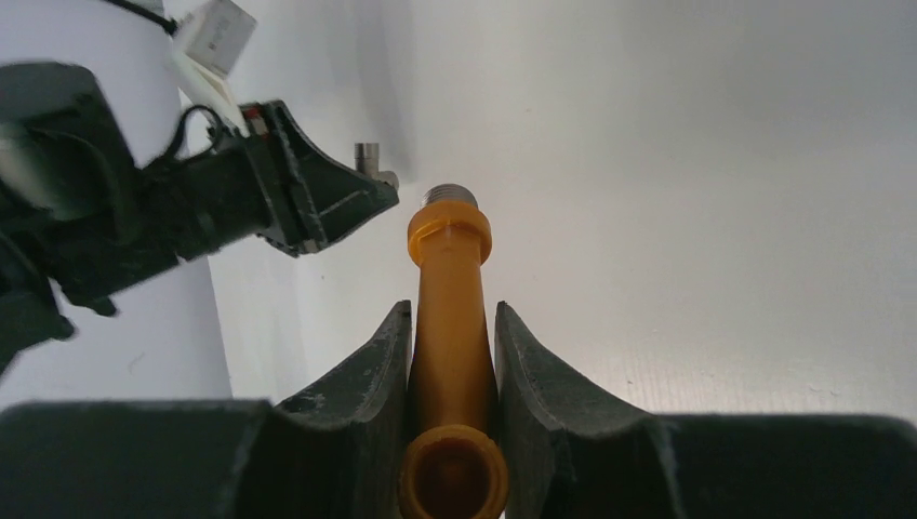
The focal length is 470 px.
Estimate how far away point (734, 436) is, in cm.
3.3
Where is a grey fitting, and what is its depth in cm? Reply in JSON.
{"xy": [447, 191], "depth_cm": 15.8}
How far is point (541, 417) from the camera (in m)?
0.065
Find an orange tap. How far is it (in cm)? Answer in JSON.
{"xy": [453, 465], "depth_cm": 9.0}
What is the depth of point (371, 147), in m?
0.369
